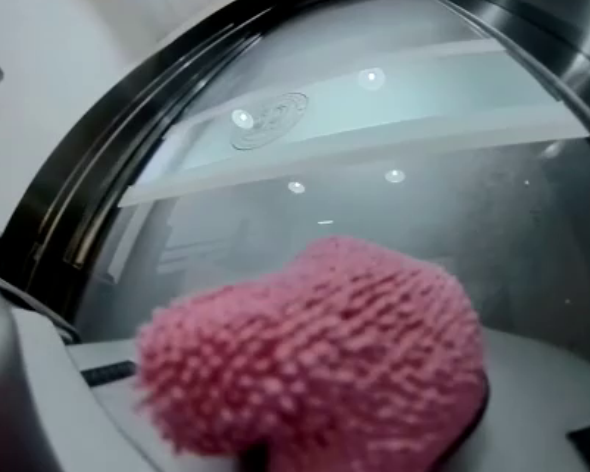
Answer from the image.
[INFO] lens-to-spot at column 346, row 97 distance: 217 mm.
[INFO] Euclidean distance the spot at column 240, row 105 to the spot at column 199, row 143: 95 mm.
[INFO] the spot at column 199, row 143 distance from lens: 340 mm.
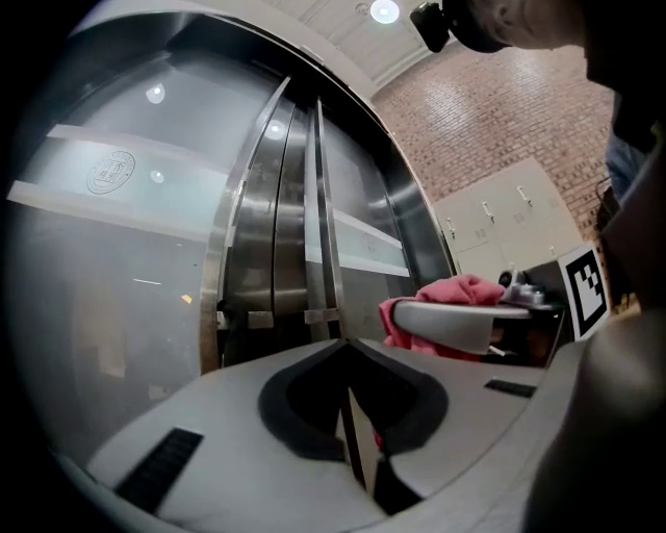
[INFO] lens-to-handles located at column 325, row 209 distance: 416 mm.
[INFO] Euclidean distance the cloth located at column 442, row 293 to the spot at column 452, row 149: 2123 mm.
[INFO] the spot at column 265, row 209 distance from lens: 366 mm.
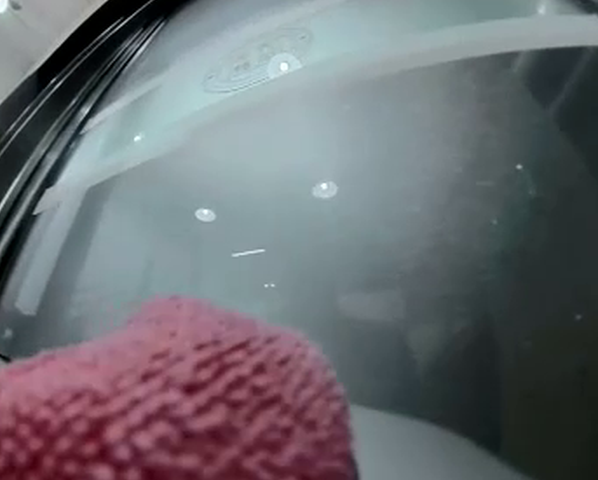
[INFO] lens-to-spot at column 21, row 65 distance: 2543 mm.
[INFO] Euclidean distance the spot at column 159, row 74 to the spot at column 110, row 20: 1227 mm.
[INFO] the spot at column 13, row 77 distance from lens: 2415 mm.
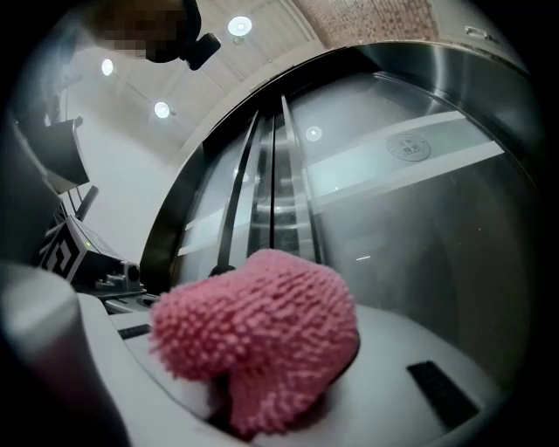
[INFO] lens-to-spot at column 166, row 174 distance: 3503 mm.
[INFO] Euclidean distance the spot at column 166, row 174 to the spot at column 203, row 120: 2206 mm.
[INFO] the spot at column 203, row 120 distance from lens: 3412 mm.
